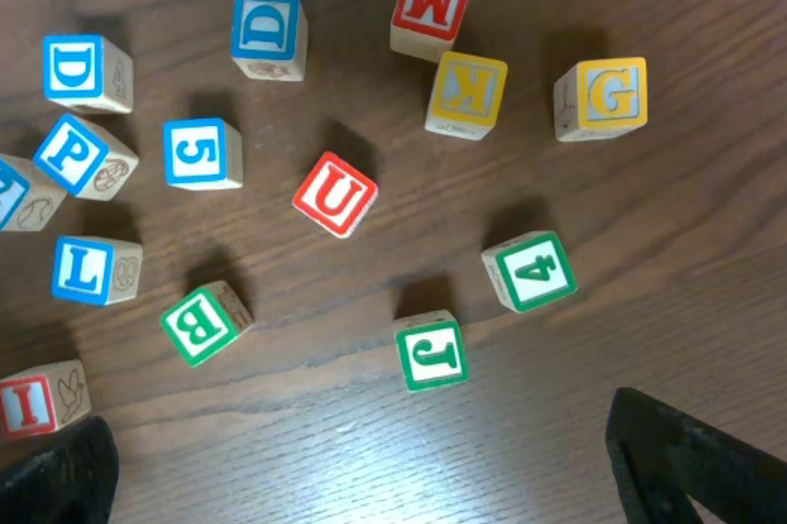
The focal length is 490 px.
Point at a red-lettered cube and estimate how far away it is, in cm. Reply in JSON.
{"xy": [335, 197], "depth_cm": 22.8}
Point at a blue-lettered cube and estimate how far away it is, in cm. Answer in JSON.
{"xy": [84, 158], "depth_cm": 23.5}
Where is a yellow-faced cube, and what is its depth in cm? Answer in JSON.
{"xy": [601, 89], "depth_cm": 21.6}
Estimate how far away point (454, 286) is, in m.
0.256
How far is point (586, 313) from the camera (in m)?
0.252
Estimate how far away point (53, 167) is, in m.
0.237
